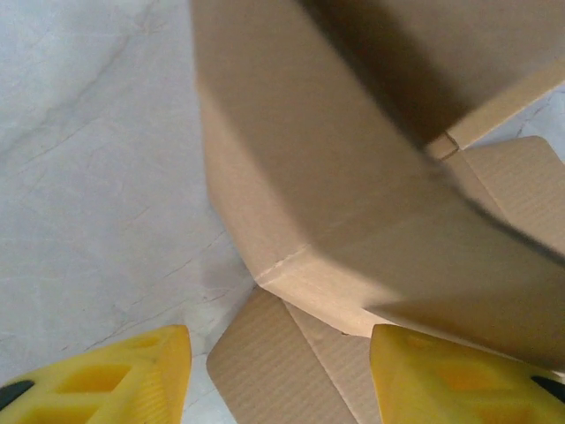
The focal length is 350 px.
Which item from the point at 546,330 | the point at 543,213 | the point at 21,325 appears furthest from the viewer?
the point at 543,213

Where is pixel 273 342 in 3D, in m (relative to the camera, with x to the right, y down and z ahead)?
(-0.002, 0.064, 0.173)

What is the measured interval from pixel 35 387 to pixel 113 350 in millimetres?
16

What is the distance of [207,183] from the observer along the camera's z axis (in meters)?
0.171

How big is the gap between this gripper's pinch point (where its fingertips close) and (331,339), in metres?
0.093

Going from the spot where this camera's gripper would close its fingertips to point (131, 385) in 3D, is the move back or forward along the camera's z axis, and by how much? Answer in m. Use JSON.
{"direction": "back", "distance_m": 0.031}

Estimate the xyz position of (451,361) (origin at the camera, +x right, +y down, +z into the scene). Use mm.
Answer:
(36, 30, 70)

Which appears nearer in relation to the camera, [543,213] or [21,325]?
[21,325]

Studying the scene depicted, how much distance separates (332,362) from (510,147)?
0.572ft

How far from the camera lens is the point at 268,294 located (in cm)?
17.7

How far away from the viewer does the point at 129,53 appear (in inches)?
7.66

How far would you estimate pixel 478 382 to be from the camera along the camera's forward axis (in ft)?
0.227

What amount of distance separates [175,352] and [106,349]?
1.5 cm

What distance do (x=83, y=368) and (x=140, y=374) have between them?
1.4cm

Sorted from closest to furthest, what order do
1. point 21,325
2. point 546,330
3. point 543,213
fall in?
point 546,330
point 21,325
point 543,213

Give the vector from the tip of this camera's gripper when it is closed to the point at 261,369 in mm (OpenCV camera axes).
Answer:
(-8, 41, 76)

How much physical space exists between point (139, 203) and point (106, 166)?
26mm

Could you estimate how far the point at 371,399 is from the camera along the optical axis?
0.174 m

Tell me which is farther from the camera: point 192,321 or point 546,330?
point 192,321

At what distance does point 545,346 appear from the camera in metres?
0.061

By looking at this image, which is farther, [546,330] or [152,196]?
[152,196]

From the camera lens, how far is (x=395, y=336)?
8.1cm

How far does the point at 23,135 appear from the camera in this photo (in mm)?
176

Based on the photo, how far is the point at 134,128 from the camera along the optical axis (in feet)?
0.609

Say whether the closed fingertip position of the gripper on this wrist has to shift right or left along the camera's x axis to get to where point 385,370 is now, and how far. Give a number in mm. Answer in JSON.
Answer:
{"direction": "right", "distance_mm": 25}

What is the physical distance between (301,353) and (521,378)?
12.2cm

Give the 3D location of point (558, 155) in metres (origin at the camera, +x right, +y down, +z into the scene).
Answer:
(0.184, -0.037, 0.224)
